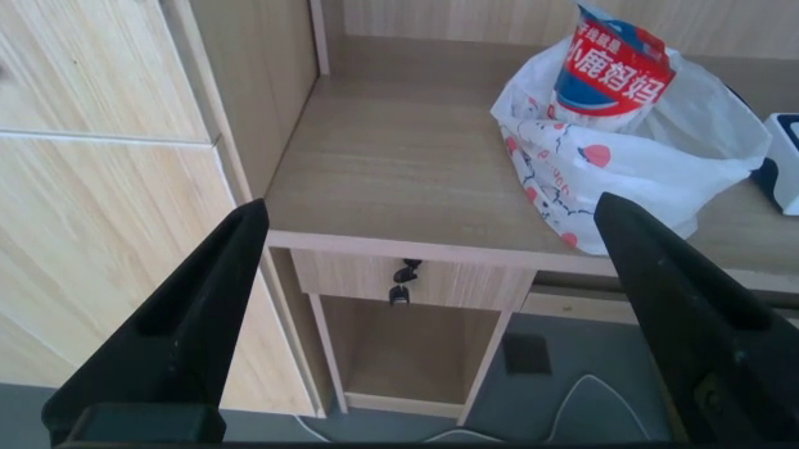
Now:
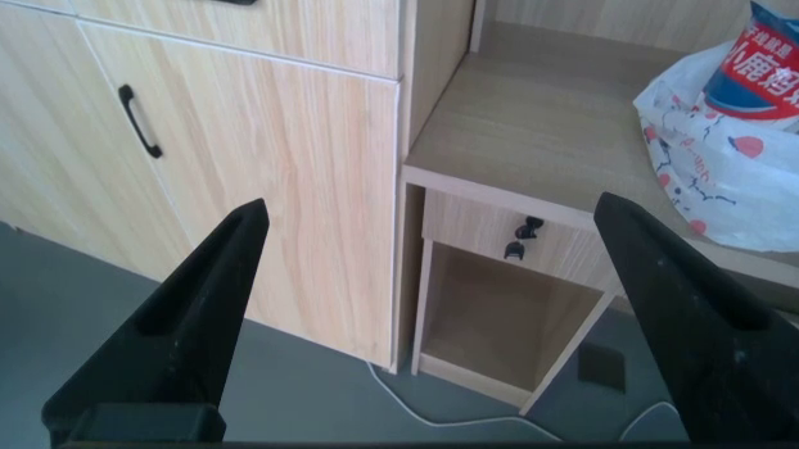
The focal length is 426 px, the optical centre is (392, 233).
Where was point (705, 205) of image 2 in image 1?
[571, 219]
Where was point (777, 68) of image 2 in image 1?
[612, 64]
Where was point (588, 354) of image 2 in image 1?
[512, 344]
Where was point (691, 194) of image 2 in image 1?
[557, 208]
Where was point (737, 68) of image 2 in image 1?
[578, 66]
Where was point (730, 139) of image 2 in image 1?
[579, 149]
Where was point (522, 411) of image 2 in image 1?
[459, 422]
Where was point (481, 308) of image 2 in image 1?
[398, 328]
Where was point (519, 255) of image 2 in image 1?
[405, 298]
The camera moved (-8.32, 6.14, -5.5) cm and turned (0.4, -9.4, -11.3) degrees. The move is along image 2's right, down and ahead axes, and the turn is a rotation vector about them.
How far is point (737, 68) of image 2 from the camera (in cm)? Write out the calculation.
Match in image 1: (578, 66)
Lens distortion: small
Corrected for the turn = (578, 66) rotated by (-0.4, 9.4, 11.3) degrees = (701, 104)
Parallax in x = 701 − 737 = -36 px
Pixels from centre = 701 − 392 = 309 px
Depth = (focal length × move right − pixels from centre × move ahead) / parallax = (426 × (-8.32) − 309 × (-5.5)) / (-36) = (-3544.32 − (-1699.5)) / (-36) = -1844.82 / (-36) = 51.2 cm
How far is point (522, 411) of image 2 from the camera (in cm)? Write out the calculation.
Match in image 1: (459, 422)
Lens distortion: small
Corrected for the turn = (459, 422) rotated by (-0.4, 9.4, 11.3) degrees = (492, 449)
Parallax in y = 449 − 411 = 38 px
Pixels from centre = 449 − 233 = 216 px
Depth = (focal length × move down − pixels from centre × move ahead) / parallax = (426 × 6.14 − 216 × (-5.5)) / 38 = (2615.64 − (-1188)) / 38 = 3803.64 / 38 = 100.1 cm
